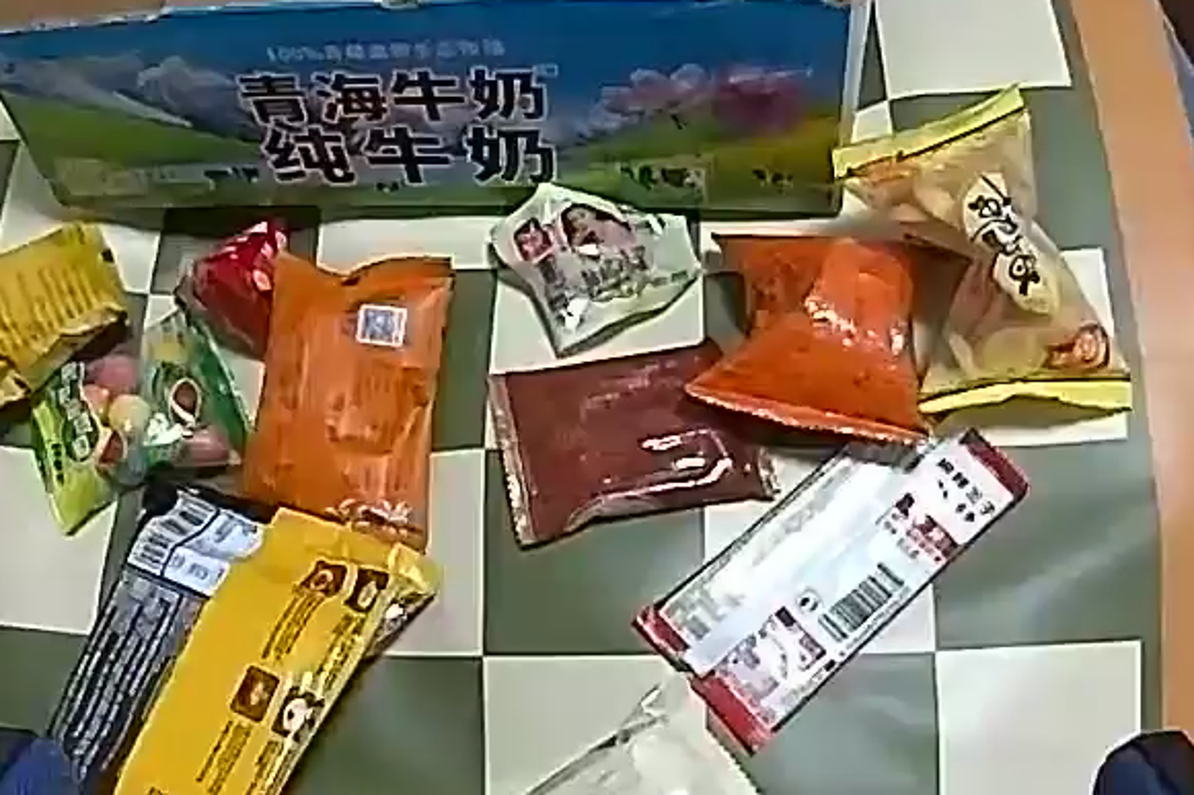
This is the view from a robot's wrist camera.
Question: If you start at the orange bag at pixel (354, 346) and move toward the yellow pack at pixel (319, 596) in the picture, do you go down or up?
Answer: down

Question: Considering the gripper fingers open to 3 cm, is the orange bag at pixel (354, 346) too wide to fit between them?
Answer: yes

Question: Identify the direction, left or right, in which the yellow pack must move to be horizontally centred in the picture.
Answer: right

